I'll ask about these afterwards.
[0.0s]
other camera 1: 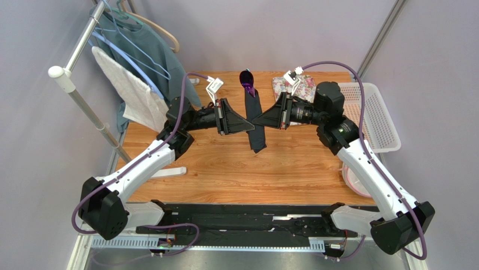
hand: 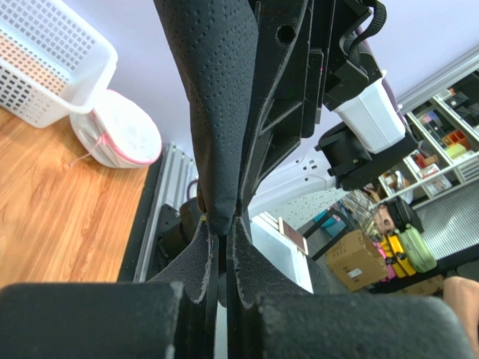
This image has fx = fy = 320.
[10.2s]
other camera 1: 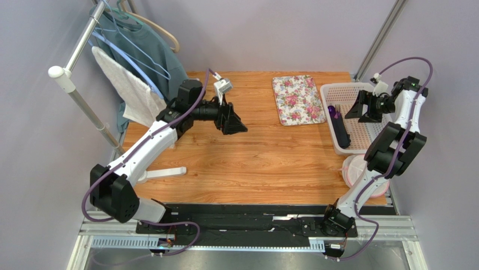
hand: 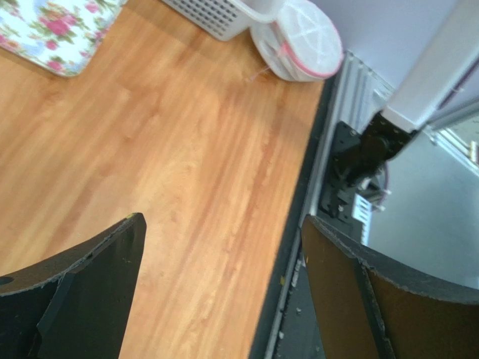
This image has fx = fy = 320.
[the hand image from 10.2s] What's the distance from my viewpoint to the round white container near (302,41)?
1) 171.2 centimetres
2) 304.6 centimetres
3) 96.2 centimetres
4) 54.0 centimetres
4
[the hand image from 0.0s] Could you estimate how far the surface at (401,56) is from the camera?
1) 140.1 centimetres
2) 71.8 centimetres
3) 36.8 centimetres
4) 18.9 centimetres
2
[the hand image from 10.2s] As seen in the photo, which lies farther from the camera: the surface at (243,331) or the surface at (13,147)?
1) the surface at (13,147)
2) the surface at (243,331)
2
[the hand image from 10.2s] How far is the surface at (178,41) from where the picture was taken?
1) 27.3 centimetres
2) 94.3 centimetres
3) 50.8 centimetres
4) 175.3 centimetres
3
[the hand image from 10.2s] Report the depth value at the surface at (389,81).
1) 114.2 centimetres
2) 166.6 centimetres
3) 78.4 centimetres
3
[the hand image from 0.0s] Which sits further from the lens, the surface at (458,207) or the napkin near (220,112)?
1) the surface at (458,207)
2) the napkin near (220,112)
1
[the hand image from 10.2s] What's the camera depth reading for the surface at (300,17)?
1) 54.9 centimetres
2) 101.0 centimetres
1
